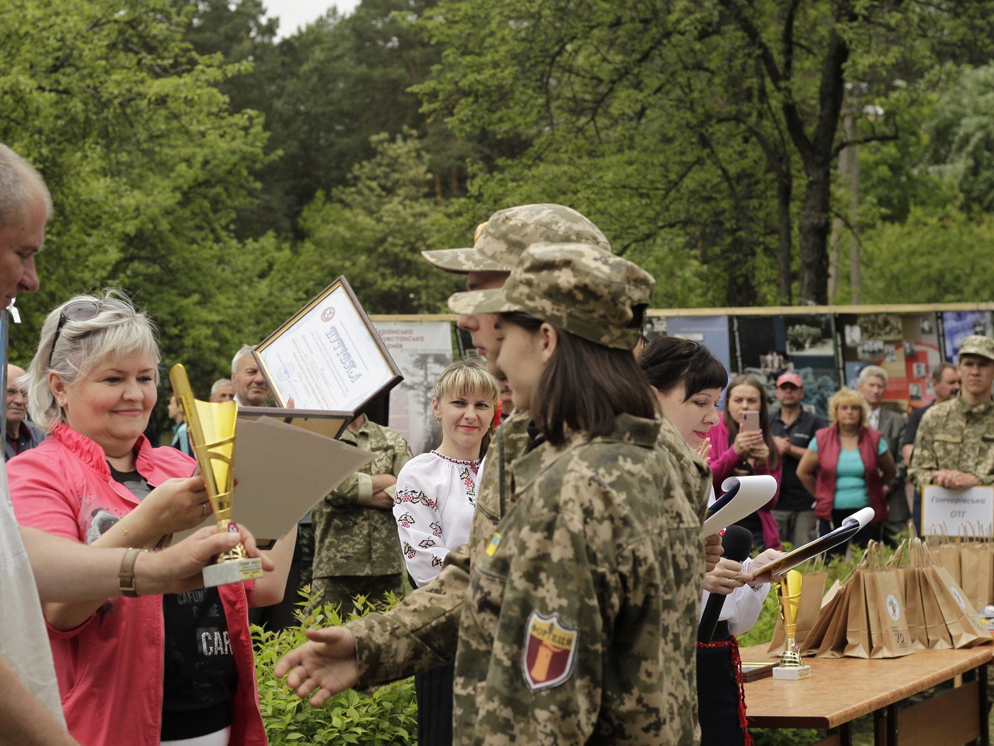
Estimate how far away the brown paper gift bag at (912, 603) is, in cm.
572.7
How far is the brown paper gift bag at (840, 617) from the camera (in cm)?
555.1
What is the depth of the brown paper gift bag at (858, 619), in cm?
552.3
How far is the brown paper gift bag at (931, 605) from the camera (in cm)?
576.2
